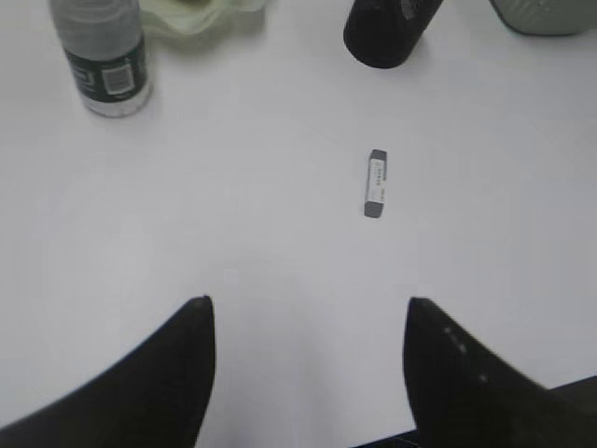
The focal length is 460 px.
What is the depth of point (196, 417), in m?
0.10
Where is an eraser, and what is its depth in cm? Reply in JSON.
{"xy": [376, 183], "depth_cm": 42.2}
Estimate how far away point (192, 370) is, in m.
0.10
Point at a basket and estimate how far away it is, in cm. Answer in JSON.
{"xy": [546, 15], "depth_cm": 51.2}
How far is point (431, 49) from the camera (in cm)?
51.6
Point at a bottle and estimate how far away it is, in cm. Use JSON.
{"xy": [103, 50], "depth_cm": 32.4}
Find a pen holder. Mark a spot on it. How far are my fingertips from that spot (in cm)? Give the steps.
Where the fingertips would meet: pixel (307, 329), depth ~ 12.0 cm
Pen holder: pixel (388, 33), depth ~ 44.8 cm
Forward = object depth - fingertip depth = 44.8 - 12.0 = 32.8 cm
Right of the fingertips ~ 8.4 cm
Down from the fingertips ~ -20.1 cm
Distance = sqrt(forward**2 + right**2 + down**2) = sqrt(32.8**2 + 8.4**2 + (-20.1)**2) = 39.4 cm
